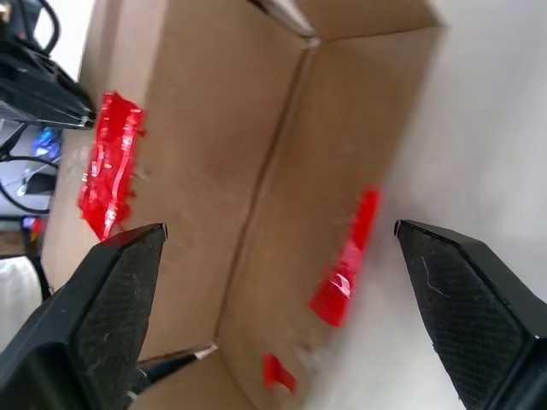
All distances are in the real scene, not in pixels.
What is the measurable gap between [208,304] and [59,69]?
0.392ft

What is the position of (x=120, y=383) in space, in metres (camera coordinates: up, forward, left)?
(-0.036, 0.067, 0.029)

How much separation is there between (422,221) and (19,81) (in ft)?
0.529

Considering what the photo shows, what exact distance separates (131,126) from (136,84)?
14 mm

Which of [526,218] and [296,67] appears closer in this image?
[526,218]

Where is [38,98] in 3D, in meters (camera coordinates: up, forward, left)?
(0.042, 0.134, 0.092)

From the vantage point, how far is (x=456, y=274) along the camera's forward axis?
0.072m

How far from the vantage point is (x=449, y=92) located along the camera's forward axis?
0.102 m

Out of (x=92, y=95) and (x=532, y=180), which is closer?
(x=532, y=180)

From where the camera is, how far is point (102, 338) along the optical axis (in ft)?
0.200

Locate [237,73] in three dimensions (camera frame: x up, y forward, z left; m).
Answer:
(0.046, 0.120, 0.011)

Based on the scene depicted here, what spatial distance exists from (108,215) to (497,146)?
4.58 inches

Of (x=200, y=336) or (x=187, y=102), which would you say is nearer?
(x=187, y=102)

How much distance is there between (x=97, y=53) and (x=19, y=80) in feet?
0.106

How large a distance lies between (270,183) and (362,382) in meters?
0.083

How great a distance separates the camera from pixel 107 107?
0.117 m

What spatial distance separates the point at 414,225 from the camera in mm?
91

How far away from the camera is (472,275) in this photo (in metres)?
0.067

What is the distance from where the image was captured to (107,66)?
0.132 meters

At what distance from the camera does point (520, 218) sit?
0.091 metres

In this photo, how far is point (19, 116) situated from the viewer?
0.457 ft
